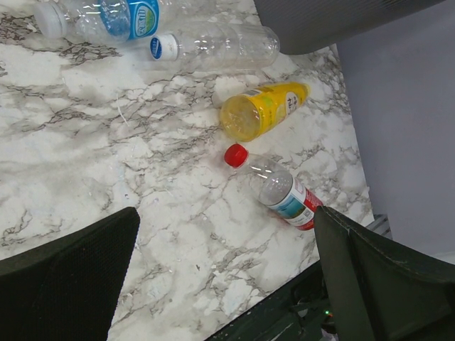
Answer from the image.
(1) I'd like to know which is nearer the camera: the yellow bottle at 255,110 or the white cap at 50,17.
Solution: The white cap
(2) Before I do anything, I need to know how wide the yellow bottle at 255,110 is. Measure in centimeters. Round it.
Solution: ~6cm
